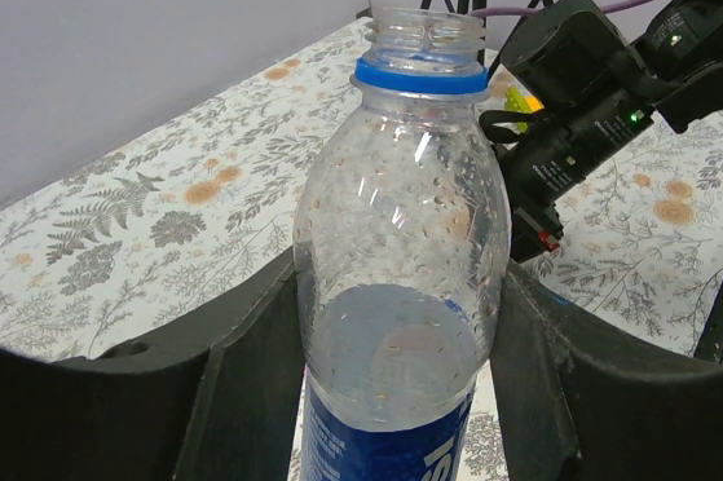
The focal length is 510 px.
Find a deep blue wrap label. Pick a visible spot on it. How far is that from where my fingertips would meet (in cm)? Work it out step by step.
Where the fingertips would meet: at (399, 257), depth ≈ 14.9 cm
Deep blue wrap label: at (349, 463), depth ≈ 12.9 cm
Ahead = object depth - fingertip depth = 12.9 - 14.9 = -2.0 cm
Right of the fingertips ≈ -1.2 cm
Down from the fingertips ≈ 5.1 cm
Straight-line distance = √(ahead² + right² + down²) = √((-2.0)² + (-1.2)² + 5.1²) = 5.6 cm
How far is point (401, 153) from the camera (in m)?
0.112
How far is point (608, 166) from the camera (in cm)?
59.5
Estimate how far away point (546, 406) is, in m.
0.080
